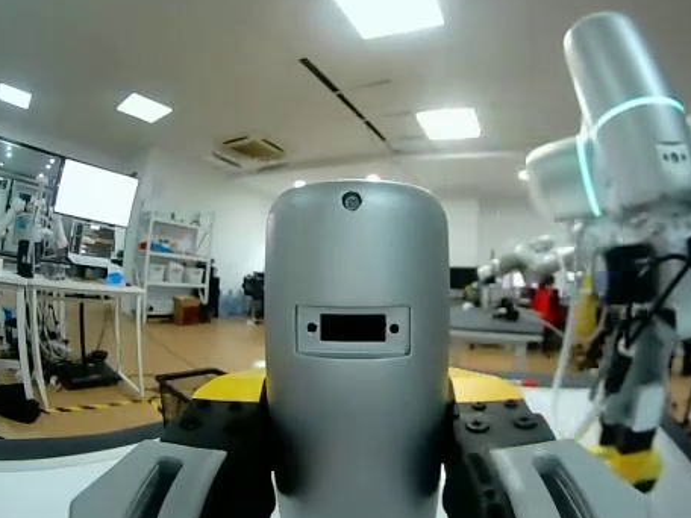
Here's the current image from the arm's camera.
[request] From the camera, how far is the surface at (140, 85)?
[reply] 8.2 ft
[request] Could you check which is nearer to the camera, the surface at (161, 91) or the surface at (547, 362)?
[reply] the surface at (161, 91)
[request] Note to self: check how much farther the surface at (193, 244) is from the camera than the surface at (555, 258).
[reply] 11.5 ft
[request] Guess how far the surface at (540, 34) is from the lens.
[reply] 5.1 ft
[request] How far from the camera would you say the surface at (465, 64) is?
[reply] 6.9 ft
